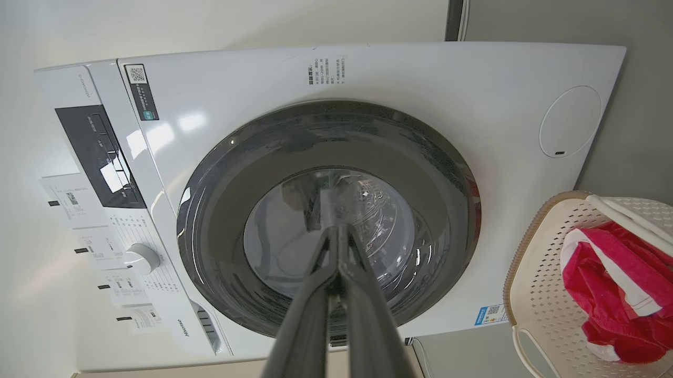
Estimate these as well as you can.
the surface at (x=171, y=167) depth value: 0.370 m.
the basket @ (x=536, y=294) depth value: 0.463 m.
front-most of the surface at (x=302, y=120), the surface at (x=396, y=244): The surface at (x=302, y=120).
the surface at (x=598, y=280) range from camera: 0.364 m.
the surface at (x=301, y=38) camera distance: 0.749 m.
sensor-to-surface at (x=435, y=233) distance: 0.425 m.
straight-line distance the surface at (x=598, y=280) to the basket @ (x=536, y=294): 0.113 m.
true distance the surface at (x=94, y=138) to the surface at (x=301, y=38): 0.614 m.
